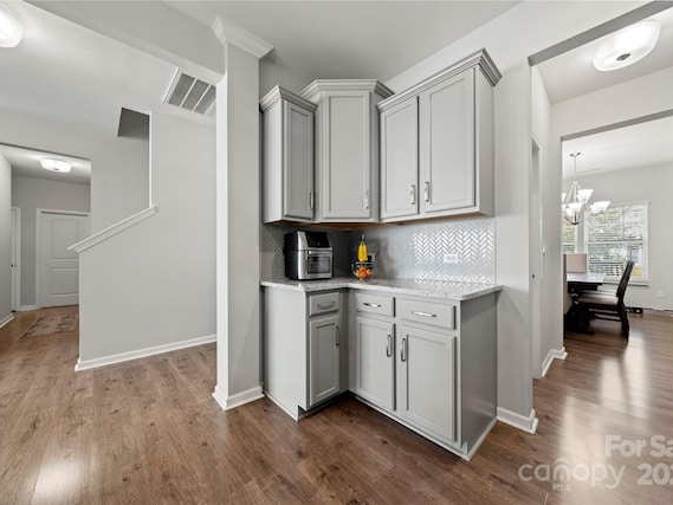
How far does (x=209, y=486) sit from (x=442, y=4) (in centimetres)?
322

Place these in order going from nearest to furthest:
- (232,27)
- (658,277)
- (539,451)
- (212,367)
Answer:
(539,451)
(232,27)
(212,367)
(658,277)

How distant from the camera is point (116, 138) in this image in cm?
433

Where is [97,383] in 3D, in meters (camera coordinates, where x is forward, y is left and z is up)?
(2.60, 2.12, -1.17)

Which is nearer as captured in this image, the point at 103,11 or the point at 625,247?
the point at 103,11

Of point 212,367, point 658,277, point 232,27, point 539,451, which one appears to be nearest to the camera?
point 539,451

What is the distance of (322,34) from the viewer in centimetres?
222

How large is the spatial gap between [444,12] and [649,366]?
149 inches

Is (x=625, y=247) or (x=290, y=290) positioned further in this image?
(x=625, y=247)

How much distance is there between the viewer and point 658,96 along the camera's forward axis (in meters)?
2.40

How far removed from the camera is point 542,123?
266 cm

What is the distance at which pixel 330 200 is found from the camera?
2304mm

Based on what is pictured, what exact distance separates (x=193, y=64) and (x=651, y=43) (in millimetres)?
3331

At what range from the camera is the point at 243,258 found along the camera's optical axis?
2.27m

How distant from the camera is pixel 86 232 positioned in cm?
660

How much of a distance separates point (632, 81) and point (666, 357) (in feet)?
9.50

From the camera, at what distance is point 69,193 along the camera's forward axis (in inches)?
250

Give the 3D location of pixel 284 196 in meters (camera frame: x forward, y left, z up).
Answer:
(2.20, 0.39, 0.43)

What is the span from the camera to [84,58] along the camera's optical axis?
2.57 meters

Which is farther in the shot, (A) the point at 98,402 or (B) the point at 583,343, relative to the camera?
(B) the point at 583,343

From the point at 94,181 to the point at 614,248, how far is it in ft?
32.1

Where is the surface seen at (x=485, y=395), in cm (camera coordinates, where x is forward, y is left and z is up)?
(177, -97, -93)

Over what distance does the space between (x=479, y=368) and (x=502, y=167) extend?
136 cm
